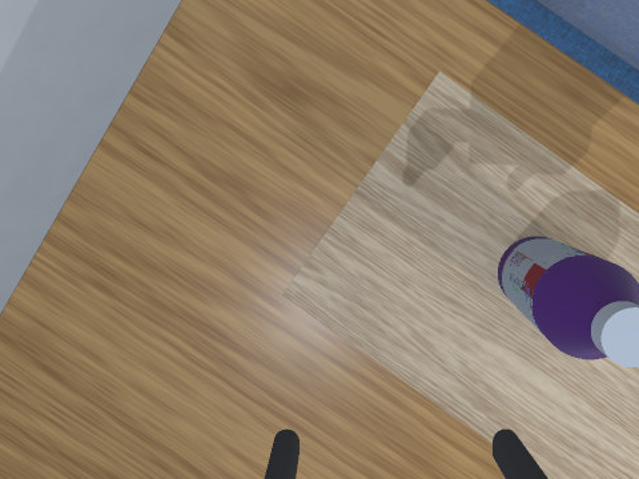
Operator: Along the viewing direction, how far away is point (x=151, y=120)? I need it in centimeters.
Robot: 43.3 centimeters.
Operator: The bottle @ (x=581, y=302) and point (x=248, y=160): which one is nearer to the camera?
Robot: The bottle @ (x=581, y=302).
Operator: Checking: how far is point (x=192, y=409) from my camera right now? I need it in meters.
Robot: Around 0.461 meters.
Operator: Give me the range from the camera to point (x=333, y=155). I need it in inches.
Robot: 16.4 inches, roughly.
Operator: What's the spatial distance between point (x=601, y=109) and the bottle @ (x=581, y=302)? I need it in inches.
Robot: Roughly 7.6 inches.
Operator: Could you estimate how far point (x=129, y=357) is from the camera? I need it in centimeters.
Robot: Looks like 46.3 centimeters.
